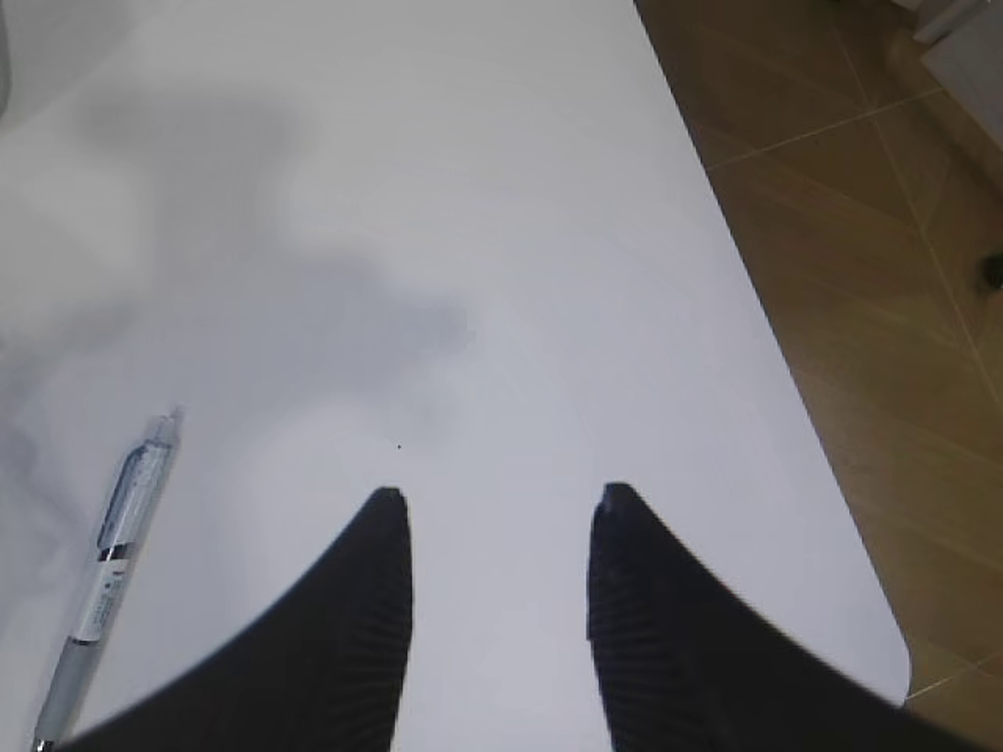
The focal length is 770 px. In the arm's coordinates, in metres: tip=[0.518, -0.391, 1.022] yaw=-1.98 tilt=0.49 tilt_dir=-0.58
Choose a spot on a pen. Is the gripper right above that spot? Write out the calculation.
Pen: at (148, 462)
Going straight down, the gripper lands at: (442, 430)
Gap right in the image ~ -0.125 m
Gap up in the image ~ -0.012 m
Image right, in the arm's axes = (cos(yaw), sin(yaw)) = (cos(-1.98), sin(-1.98)) = (-0.398, -0.917)
Image up, in the arm's axes = (-sin(yaw), cos(yaw)) = (0.917, -0.398)
Move = gap right * image right + gap up * image up = -0.125 * (-0.398, -0.917) + (-0.012) * (0.917, -0.398) = (0.039, 0.119) m
Goal = tip + move = (0.518, -0.391) + (0.039, 0.119) = (0.557, -0.272) m
Length of the move = sqrt(0.039**2 + 0.119**2) = 0.125 m
Lined up (within 0.02 m)? 0.125 >= 0.02, so no
